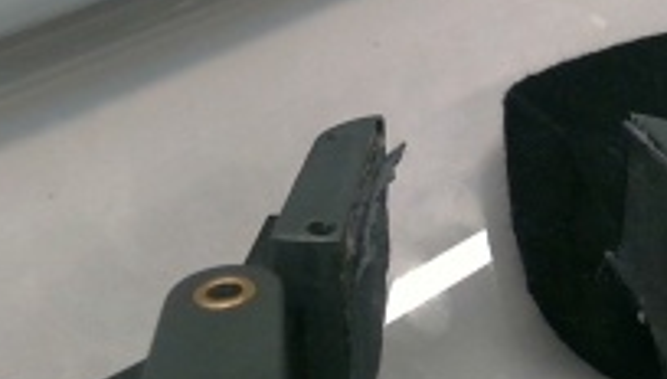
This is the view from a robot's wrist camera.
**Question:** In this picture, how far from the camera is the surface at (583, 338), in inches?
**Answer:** Roughly 4.6 in.

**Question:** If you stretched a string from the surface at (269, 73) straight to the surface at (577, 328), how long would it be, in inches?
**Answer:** Best guess: 3.1 in.

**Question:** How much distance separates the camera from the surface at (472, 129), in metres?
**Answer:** The surface at (472, 129) sits about 0.140 m away.

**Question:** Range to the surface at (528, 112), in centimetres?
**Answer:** The depth is 13.6 cm.

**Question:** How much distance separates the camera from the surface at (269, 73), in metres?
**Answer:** It's roughly 0.148 m from the lens.

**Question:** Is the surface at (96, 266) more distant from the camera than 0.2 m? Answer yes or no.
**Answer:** No

